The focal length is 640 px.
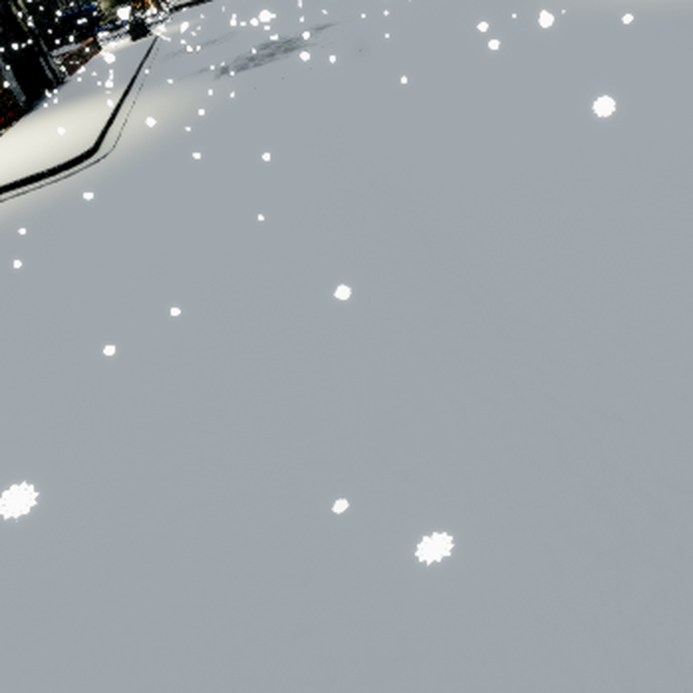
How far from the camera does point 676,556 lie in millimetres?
3326

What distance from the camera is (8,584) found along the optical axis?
15.9 ft

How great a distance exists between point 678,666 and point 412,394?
2454 mm

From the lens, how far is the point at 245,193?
32.9 feet

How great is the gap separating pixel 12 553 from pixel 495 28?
14.3 m

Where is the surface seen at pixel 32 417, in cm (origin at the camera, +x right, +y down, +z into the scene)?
(-301, 63, 655)

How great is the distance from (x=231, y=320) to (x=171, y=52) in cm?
3036

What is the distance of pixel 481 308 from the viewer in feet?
18.1

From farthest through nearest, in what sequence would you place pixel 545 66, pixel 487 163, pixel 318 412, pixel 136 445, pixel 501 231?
1. pixel 545 66
2. pixel 487 163
3. pixel 501 231
4. pixel 136 445
5. pixel 318 412

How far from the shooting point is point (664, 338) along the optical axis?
450 centimetres

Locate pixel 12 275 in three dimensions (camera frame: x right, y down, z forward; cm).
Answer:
(-520, -119, 1029)

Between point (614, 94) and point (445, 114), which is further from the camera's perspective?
point (445, 114)

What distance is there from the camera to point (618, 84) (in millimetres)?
8792

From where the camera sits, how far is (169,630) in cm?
408

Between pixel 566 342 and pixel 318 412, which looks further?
pixel 318 412

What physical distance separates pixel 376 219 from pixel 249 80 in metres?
12.9

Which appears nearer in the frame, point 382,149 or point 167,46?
point 382,149

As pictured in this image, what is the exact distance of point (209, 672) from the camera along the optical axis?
3792 mm

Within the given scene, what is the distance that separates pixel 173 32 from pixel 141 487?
4584cm

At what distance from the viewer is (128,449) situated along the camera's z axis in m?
5.64

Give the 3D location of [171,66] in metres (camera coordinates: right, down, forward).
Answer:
(-7.68, -12.36, 26.96)

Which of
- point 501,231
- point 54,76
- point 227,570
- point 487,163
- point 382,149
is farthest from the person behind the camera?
point 54,76

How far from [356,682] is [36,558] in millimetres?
2709
